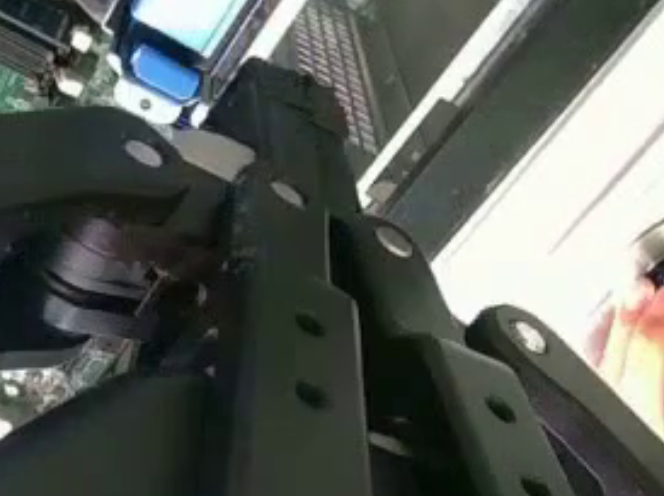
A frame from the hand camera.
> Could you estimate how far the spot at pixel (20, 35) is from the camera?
About 0.357 m.
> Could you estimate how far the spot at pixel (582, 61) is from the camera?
About 0.223 m.
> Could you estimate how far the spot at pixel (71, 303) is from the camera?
About 0.107 m.
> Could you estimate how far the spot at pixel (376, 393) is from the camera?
About 0.111 m.
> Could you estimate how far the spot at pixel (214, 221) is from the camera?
About 0.116 m.
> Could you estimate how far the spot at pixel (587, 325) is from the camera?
About 0.508 m.
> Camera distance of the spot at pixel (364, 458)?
About 0.080 m.
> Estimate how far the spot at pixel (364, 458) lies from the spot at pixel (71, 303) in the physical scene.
About 0.043 m.
